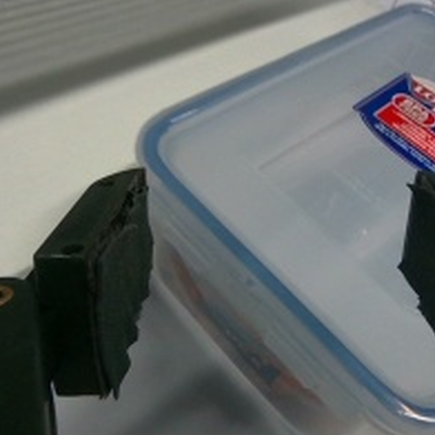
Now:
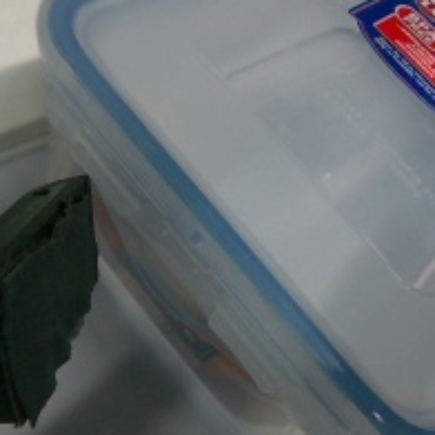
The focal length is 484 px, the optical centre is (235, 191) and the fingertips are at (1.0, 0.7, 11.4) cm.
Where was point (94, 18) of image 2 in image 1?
[171, 143]
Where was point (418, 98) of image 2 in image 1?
[412, 166]
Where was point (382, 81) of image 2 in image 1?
[382, 157]
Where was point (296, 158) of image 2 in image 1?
[316, 223]
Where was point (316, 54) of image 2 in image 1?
[326, 144]
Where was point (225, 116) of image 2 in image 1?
[262, 197]
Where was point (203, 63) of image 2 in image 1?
[244, 162]
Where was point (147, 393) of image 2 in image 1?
[224, 409]
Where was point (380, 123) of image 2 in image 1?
[381, 189]
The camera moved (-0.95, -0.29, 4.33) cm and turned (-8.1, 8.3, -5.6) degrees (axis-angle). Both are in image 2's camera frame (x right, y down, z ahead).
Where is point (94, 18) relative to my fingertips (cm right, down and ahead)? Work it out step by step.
In image 1: (171, 143)
Lens distortion: small
Corrected for the turn = (171, 143) rotated by (8.1, -8.3, 5.6) degrees = (104, 60)
Disparity in y = 60 − 18 = 42 px
Pixels from centre = 60 − 191 = -131 px
Depth = (focal length × move down − pixels from centre × move ahead) / disparity = (484 × (-0.29) − (-131) × 4.33) / 42 = (-140.36 − (-567.23)) / 42 = 426.87 / 42 = 10.2 cm
Right of the camera = (x − centre x) × depth / focal length = (94 − 235) × 10.2 / 484 = -3.0 cm
Down from the camera = (y − centre y) × depth / focal length = (18 − 191) × 10.2 / 484 = -3.6 cm
Offset = (right, down, depth) − fingertips = (-3.0, -3.6, 10.2) − (1.0, 0.7, 11.4) = (-4.0, -4.3, -1.2) cm
Would the fingertips close on that exact spot? no
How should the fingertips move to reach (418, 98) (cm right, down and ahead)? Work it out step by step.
In image 1: (412, 166)
Lens distortion: small
Corrected for the turn = (412, 166) rotated by (8.1, -8.3, 5.6) degrees = (343, 113)
Disparity in x = 343 − 418 = -75 px
Pixels from centre = 343 − 235 = 108 px
Depth = (focal length × move right − pixels from centre × move ahead) / disparity = (484 × (-0.95) − 108 × 4.33) / (-75) = (-459.8 − 467.64) / (-75) = -927.44 / (-75) = 12.4 cm
Right of the camera = (x − centre x) × depth / focal length = (418 − 235) × 12.4 / 484 = 4.7 cm
Down from the camera = (y − centre y) × depth / focal length = (98 − 191) × 12.4 / 484 = -2.4 cm
Offset = (right, down, depth) − fingertips = (4.7, -2.4, 12.4) − (1.0, 0.7, 11.4) = (3.7, -3.1, 1.0) cm
Would the fingertips close on that exact spot? no
